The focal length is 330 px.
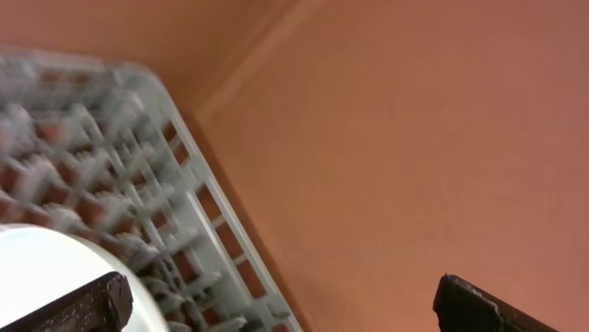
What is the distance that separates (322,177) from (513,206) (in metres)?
0.23

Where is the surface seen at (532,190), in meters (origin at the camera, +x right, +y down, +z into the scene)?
(0.261, 0.027, 0.366)

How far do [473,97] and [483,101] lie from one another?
1.1 cm

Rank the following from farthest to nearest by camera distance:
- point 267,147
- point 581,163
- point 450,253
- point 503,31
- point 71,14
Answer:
point 267,147
point 450,253
point 503,31
point 581,163
point 71,14

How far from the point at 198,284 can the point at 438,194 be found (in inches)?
12.25

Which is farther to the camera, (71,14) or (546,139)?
(546,139)

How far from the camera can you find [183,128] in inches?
16.01

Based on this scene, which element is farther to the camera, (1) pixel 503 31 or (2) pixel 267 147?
(2) pixel 267 147

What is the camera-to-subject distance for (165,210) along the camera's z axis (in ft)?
1.31

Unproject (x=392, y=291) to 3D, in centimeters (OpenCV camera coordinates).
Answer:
(13.3, 17.0, 44.4)

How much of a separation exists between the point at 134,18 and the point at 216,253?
0.28m

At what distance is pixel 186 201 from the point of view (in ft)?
1.33

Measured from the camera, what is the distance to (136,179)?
0.40 m

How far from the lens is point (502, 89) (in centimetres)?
37.3

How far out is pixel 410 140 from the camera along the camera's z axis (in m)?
0.42

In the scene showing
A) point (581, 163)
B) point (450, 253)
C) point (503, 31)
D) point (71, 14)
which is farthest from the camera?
point (450, 253)

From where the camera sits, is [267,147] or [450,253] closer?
[450,253]

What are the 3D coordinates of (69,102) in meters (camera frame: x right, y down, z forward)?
(-0.261, -0.074, 0.366)

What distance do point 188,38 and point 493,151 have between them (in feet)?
1.31

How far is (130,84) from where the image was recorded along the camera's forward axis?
406 millimetres

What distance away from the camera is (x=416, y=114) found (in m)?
0.41

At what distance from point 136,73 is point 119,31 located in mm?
64

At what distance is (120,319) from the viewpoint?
0.09 meters
